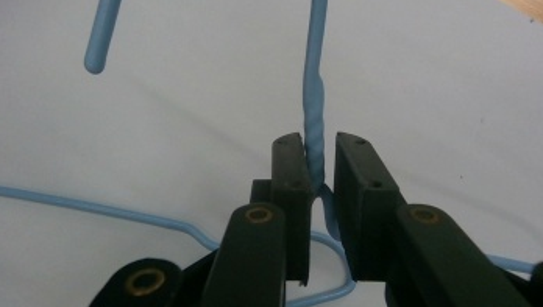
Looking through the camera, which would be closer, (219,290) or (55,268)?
(219,290)

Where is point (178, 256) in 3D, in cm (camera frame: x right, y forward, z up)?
(-4.7, 17.6, -5.2)

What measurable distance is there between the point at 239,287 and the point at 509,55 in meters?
0.239

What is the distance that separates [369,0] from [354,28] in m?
0.024

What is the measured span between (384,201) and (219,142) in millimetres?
128

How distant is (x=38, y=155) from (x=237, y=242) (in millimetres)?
171

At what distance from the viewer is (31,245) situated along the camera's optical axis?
0.577ft

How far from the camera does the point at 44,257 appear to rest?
17.4 cm

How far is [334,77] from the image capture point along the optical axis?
203 mm

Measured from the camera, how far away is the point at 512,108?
0.660 ft

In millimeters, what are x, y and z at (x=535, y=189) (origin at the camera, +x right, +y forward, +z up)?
(153, 189, -21)

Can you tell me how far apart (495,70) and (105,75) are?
239 mm

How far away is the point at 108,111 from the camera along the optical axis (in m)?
0.194

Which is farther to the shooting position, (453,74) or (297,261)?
(453,74)

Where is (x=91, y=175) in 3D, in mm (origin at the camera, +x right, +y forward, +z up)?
(-96, 185, -12)

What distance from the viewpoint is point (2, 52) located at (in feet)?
0.662

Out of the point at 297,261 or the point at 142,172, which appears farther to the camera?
the point at 142,172

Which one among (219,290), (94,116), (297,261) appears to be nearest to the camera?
(219,290)

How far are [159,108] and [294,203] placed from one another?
5.55 inches

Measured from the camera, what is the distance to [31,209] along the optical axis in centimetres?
18.0

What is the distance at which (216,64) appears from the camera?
0.667 feet

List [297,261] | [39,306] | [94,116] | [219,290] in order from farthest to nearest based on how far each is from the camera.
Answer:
[94,116]
[39,306]
[297,261]
[219,290]

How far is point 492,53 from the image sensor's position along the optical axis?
21.0cm
